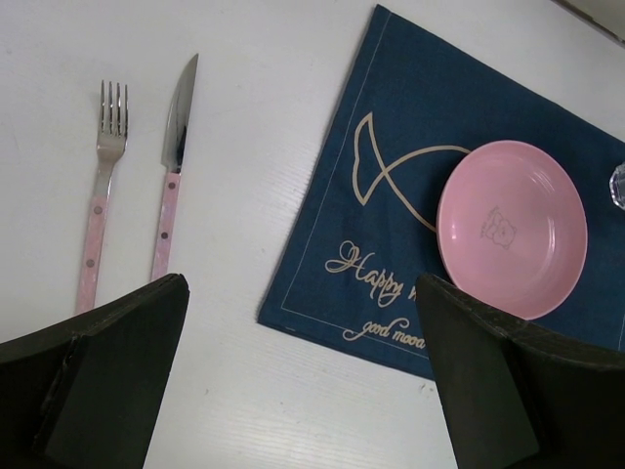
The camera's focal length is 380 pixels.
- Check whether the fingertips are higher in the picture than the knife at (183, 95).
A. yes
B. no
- B.
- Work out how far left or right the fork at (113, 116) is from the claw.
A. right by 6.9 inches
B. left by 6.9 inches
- B.
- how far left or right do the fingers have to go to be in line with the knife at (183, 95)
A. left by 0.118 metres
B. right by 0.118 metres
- A.
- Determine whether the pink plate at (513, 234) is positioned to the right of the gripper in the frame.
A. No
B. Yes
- B.
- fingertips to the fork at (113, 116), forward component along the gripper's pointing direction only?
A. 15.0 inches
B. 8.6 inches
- B.
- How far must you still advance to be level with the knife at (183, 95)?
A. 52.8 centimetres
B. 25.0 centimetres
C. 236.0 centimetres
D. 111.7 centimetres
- B.
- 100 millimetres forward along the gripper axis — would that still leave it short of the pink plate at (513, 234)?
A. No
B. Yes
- B.
